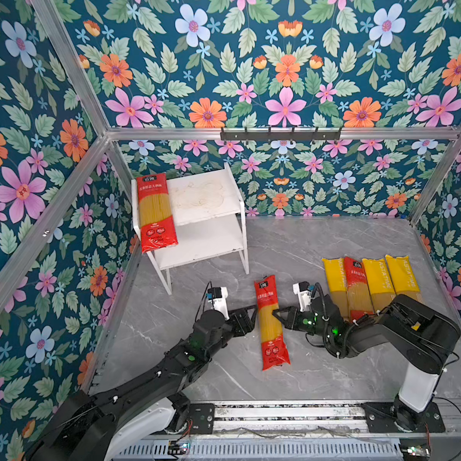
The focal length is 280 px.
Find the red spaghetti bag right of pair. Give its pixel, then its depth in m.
(157, 225), 0.721 m
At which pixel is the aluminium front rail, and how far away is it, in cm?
(349, 418), 76.6 cm
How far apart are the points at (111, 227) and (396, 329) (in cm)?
98.9
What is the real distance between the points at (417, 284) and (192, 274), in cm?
81.9
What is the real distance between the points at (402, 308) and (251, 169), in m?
0.740
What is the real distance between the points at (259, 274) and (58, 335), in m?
0.625
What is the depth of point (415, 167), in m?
1.070
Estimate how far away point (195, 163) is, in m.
1.068
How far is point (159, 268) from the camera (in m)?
0.877
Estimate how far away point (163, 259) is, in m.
0.907
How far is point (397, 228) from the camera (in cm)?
120.3
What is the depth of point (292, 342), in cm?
89.3
